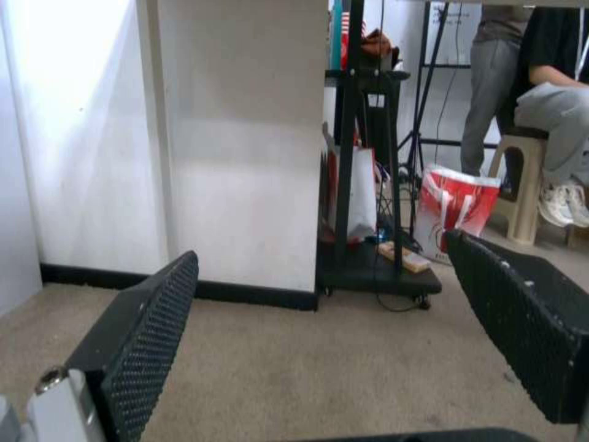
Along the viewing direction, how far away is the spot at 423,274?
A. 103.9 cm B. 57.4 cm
A.
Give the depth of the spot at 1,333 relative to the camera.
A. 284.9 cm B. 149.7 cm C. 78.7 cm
C.
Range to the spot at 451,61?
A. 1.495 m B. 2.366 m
B.
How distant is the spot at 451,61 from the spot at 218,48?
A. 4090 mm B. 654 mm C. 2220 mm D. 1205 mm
C.
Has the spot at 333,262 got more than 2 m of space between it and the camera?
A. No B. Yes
A.
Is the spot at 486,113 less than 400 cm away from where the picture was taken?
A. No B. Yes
B.
